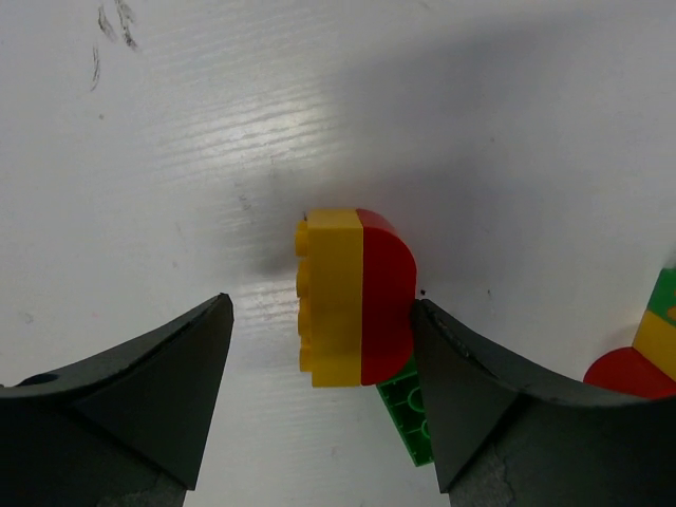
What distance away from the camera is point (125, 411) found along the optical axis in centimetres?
7.8

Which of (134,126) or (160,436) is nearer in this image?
(160,436)

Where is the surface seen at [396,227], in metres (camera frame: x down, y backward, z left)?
(-0.012, -0.174, -0.025)

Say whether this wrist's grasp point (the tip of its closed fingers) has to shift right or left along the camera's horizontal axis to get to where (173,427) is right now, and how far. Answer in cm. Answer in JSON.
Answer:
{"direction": "left", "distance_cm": 3.4}

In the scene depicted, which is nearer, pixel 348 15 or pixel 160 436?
pixel 160 436

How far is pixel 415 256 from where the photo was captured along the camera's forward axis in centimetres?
17.7

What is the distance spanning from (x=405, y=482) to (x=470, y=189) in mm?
154

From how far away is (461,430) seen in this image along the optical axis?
3.57 inches

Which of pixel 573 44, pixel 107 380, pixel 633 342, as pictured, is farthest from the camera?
pixel 633 342

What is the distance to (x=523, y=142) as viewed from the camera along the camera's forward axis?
0.161 metres

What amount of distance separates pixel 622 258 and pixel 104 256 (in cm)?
22.6

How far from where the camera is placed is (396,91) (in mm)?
157

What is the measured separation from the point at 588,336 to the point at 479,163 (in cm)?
9.5

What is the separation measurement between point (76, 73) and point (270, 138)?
3.17 inches

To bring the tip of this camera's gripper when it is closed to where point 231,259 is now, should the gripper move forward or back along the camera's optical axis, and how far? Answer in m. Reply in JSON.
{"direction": "forward", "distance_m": 0.033}

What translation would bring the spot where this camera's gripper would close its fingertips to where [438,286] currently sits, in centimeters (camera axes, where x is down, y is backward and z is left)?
(-0.4, -3.2, -5.1)

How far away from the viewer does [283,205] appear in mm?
173

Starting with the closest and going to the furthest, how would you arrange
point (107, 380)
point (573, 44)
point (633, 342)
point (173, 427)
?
point (107, 380) → point (173, 427) → point (573, 44) → point (633, 342)

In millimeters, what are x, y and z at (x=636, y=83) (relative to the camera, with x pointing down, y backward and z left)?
(-64, -152, -112)

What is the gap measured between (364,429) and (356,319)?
8.5 centimetres

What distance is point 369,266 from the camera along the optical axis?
0.145 meters

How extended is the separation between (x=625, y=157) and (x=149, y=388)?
0.182m

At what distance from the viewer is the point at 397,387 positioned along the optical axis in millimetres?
174

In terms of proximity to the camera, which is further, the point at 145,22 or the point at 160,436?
the point at 145,22

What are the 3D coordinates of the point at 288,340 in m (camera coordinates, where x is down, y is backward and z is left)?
(0.039, -0.193, 0.022)

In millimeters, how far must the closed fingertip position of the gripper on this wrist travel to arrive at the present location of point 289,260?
38

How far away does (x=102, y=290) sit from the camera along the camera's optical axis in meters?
0.190
